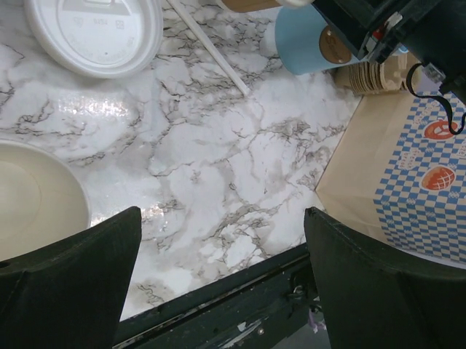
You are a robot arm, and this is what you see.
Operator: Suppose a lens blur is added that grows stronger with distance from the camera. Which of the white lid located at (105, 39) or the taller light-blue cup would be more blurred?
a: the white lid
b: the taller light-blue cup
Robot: b: the taller light-blue cup
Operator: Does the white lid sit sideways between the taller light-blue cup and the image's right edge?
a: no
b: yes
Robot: a: no
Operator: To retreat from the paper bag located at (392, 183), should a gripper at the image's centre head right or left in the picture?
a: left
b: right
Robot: a: left
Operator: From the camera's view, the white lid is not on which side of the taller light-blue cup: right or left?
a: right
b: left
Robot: a: right
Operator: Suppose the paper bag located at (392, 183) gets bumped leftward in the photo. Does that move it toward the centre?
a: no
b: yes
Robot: b: yes
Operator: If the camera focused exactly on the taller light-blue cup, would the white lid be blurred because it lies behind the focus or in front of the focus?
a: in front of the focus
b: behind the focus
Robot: a: in front of the focus
